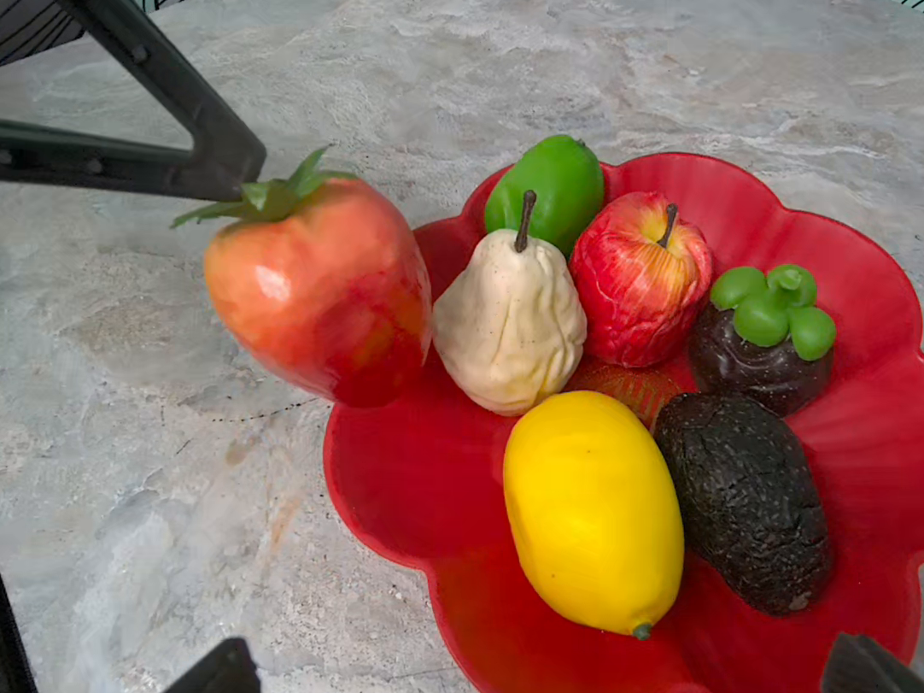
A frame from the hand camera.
Out of the stray yellow fruit near (593, 512) and the fruit bowl, the one further from the camera is the fruit bowl.
The green fruit near (558, 170) appears at a camera distance of 26.2 centimeters.
For the stray yellow fruit near (593, 512), the width is 5.7 centimeters.
The vector from the stray yellow fruit near (593, 512) to the fruit bowl near (889, 434) has a length of 13.6 centimeters.
